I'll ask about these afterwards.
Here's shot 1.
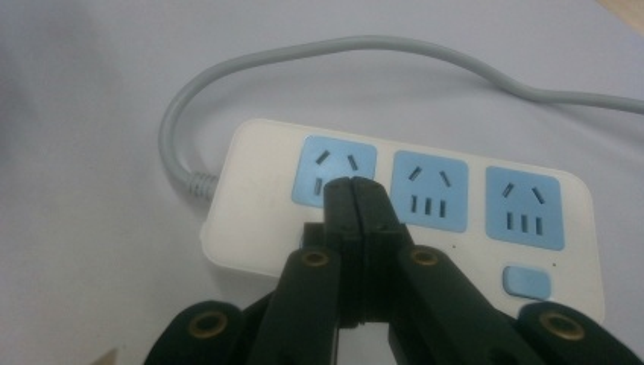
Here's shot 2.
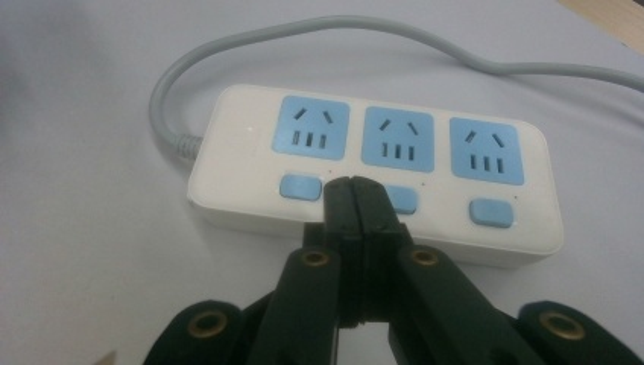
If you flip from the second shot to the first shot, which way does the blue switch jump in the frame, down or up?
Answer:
Down
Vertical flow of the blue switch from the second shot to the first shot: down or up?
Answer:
Down
